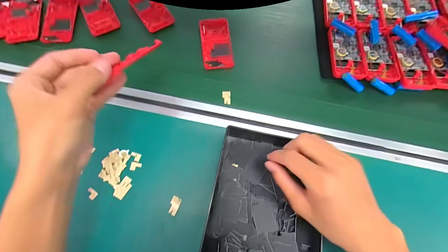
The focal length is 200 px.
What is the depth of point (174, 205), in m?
0.328
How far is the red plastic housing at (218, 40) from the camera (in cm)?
43.5
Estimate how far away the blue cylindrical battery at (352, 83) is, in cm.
39.6
